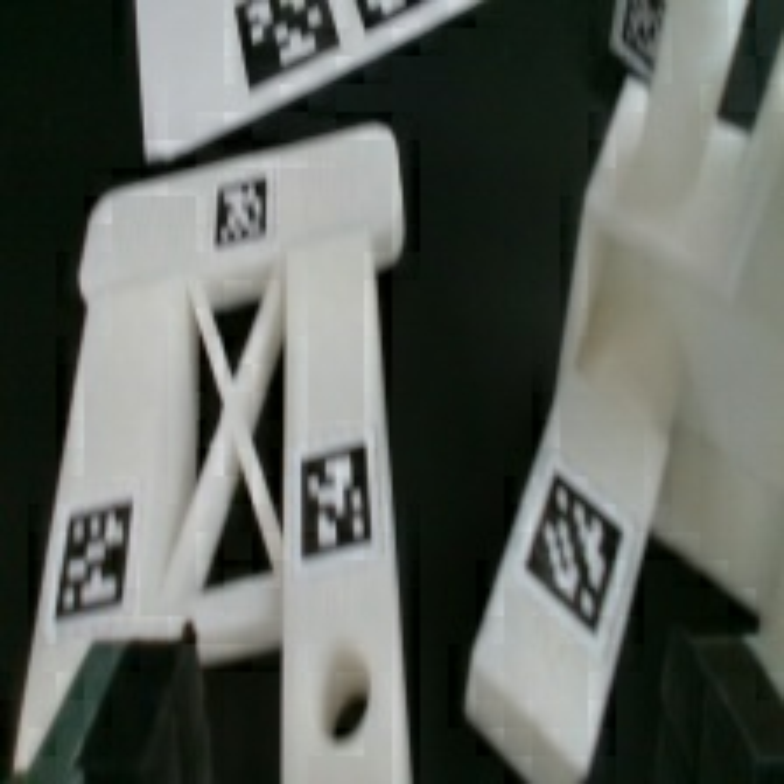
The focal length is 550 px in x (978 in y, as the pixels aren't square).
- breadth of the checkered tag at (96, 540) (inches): 0.7
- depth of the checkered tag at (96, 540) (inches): 6.5
